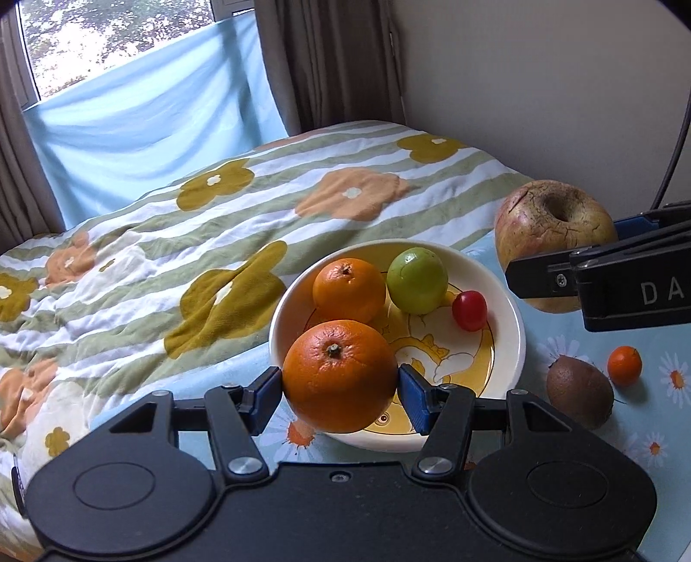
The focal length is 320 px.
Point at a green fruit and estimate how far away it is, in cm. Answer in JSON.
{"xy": [417, 279], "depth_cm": 25.2}
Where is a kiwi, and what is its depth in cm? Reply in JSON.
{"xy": [580, 394], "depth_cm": 17.7}
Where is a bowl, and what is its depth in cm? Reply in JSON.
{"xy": [511, 333], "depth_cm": 22.5}
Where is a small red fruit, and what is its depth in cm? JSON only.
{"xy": [470, 311], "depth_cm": 24.8}
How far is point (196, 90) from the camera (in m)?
1.063
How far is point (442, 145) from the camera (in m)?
0.905
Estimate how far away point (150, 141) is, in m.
1.099
